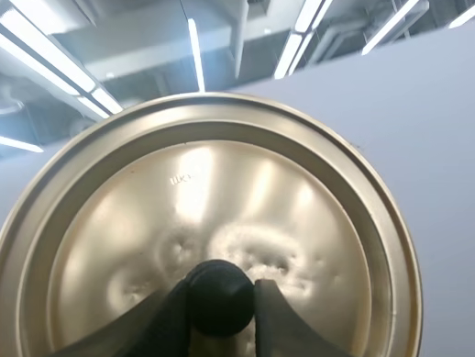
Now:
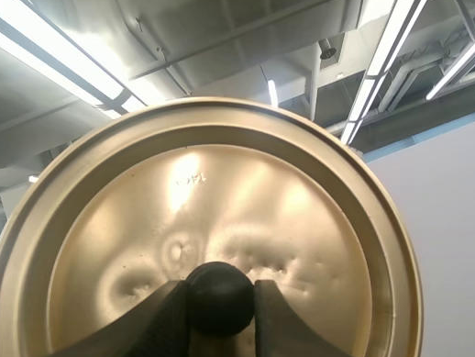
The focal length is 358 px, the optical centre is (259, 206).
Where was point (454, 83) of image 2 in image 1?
[375, 51]
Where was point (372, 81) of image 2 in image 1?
[299, 37]
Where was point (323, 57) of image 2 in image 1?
[250, 1]
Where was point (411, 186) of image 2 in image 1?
[335, 110]
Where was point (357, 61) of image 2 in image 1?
[284, 17]
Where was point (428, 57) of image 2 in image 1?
[353, 23]
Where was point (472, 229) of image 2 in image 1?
[398, 166]
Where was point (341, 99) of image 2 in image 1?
[267, 56]
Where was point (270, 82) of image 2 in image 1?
[191, 22]
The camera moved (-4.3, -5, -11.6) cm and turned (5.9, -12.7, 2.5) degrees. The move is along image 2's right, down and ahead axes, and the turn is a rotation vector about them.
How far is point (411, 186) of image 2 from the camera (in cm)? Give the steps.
Match in image 1: (335, 110)
Lens distortion: small
Without the rotation = (335, 110) rotated by (-5.9, 12.7, -2.5) degrees = (417, 138)
Parallax in y = 138 - 186 = -48 px
Pixels from centre = 138 - 206 = -68 px
Depth = (focal length × move down - pixels from centre × move ahead) / parallax = (358 × (-5) - (-68) × (-11.6)) / (-48) = (-1790 - 788.8) / (-48) = -2578.8 / (-48) = 53.7 cm
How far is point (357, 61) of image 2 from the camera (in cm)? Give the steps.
Match in image 1: (284, 17)
Lens distortion: small
Without the rotation = (284, 17) rotated by (-5.9, 12.7, -2.5) degrees = (356, 53)
Parallax in y = 53 - 61 = -8 px, too small to triangulate
Estimated depth ≈ 416.3 cm
